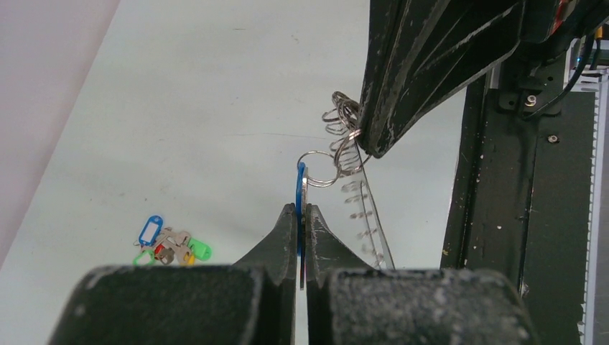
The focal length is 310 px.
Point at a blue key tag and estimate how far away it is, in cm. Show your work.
Location: (153, 226)
Opposite edges: (143, 245), (158, 216)
Size in pixels = √((158 − 143)² + (245 − 216)²) = 33 px
Actual size ≈ 4.8 cm
Distance = focal length × actual size ÷ size in pixels = 310 × 4.8 ÷ 33 = 45.1 cm
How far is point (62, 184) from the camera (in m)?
0.559
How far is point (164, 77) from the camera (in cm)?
56.9
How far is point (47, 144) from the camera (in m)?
0.582
